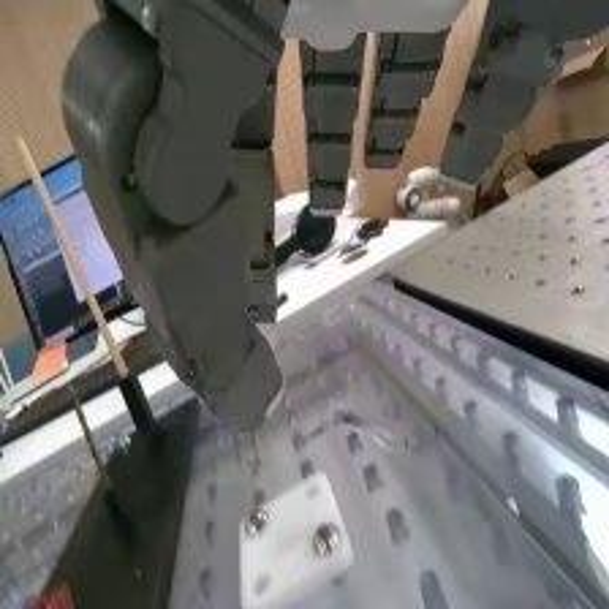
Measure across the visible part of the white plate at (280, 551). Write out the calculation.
Actual size ≈ 4.0 cm
Opposite edges: (239, 576), (340, 517)
Apparent size = √((340 − 239)² + (576 − 517)²) = 117 px
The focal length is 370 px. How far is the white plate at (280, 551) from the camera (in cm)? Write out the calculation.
Distance from the camera = focal length × actual size / apparent size = 370 × 4.0 / 117 = 12.6 cm
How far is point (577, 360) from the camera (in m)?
0.166
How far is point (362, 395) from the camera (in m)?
0.211
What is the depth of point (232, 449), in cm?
22.2
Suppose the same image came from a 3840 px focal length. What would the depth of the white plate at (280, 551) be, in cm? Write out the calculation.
Distance from the camera = focal length × actual size / apparent size = 3840 × 4.0 / 117 = 131.3 cm
